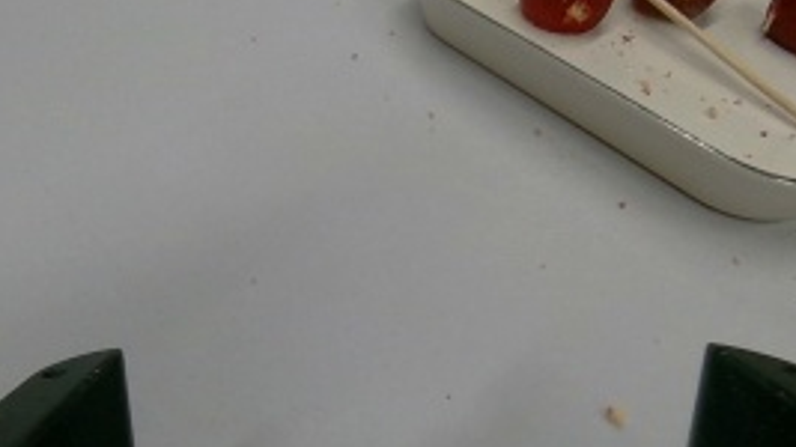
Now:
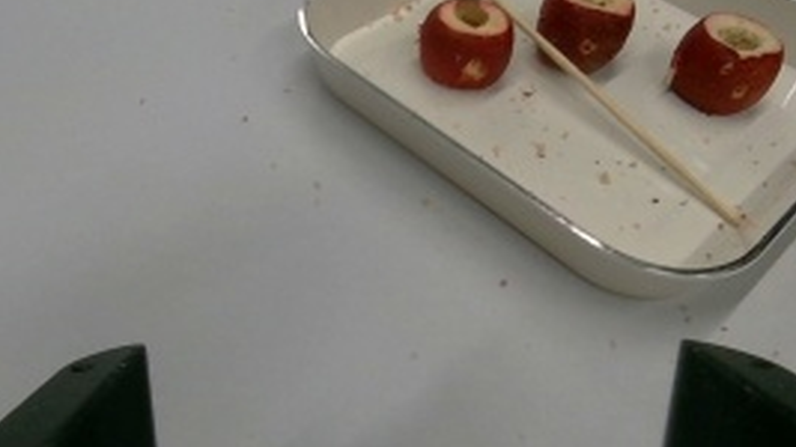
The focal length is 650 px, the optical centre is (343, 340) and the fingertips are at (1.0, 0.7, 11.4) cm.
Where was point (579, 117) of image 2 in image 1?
[680, 59]
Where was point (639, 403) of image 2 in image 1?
[768, 314]
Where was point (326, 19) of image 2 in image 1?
out of view
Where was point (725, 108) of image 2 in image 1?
out of view
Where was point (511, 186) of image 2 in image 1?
[632, 105]
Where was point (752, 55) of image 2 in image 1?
out of view
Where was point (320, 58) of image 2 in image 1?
out of view
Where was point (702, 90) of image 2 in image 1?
out of view
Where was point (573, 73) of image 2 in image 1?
[675, 16]
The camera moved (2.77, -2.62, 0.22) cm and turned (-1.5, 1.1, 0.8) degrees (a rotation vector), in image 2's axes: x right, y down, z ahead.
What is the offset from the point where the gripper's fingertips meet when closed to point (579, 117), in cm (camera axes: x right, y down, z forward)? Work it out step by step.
In image 1: (680, 59)
Lens distortion: small
With the camera's turn undone = (680, 59) rotated by (1.5, -1.1, -0.8) degrees = (664, 37)
Disparity in x = 664 - 579 = 85 px
Pixels from centre = 664 - 343 = 321 px
Depth = (focal length × move right - pixels from centre × move ahead) / disparity = (650 × 2.77 - 321 × 0.22) / 85 = (1800.5 - 70.62) / 85 = 1729.88 / 85 = 20.4 cm
Right of the camera = (x - centre x) × depth / focal length = (579 - 343) × 20.4 / 650 = 7.4 cm
Down from the camera = (y - centre y) × depth / focal length = (117 - 340) × 20.4 / 650 = -7.0 cm
Offset = (right, down, depth) - fingertips = (7.4, -7.0, 20.4) - (1.0, 0.7, 11.4) = (6.4, -7.7, 9.0) cm
Is that point where the fingertips would close? no
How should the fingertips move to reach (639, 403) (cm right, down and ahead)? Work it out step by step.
In image 1: (768, 314)
Lens distortion: small
With the camera's turn undone = (768, 314) rotated by (1.5, -1.1, -0.8) degrees = (751, 292)
Disparity in x = 751 - 639 = 112 px
Pixels from centre = 751 - 343 = 408 px
Depth = (focal length × move right - pixels from centre × move ahead) / disparity = (650 × 2.77 - 408 × 0.22) / 112 = (1800.5 - 89.76) / 112 = 1710.74 / 112 = 15.3 cm
Right of the camera = (x - centre x) × depth / focal length = (639 - 343) × 15.3 / 650 = 7.0 cm
Down from the camera = (y - centre y) × depth / focal length = (403 - 340) × 15.3 / 650 = 1.5 cm
Offset = (right, down, depth) - fingertips = (7.0, 1.5, 15.3) - (1.0, 0.7, 11.4) = (6.0, 0.8, 3.9) cm
Is that point where the fingertips would close? no
